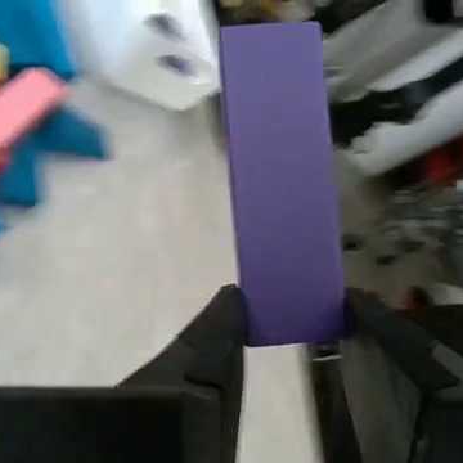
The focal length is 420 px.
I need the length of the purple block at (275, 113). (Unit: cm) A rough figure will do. 8 cm.
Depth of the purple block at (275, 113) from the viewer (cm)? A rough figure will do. I'd estimate 10 cm.
